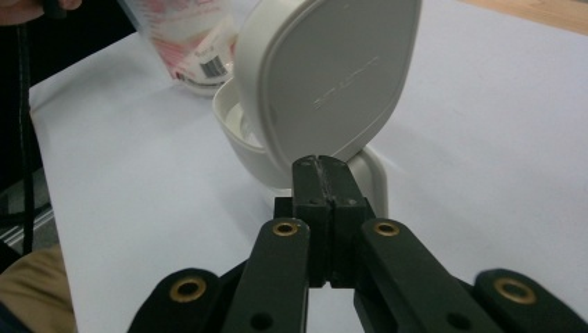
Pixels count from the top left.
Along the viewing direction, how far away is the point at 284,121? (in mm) 101 millimeters
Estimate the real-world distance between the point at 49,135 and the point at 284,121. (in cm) 43.2 centimeters
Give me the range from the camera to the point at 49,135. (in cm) 39.2 centimeters
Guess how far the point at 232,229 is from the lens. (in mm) 245 millimeters
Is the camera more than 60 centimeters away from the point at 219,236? No
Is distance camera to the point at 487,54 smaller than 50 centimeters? Yes
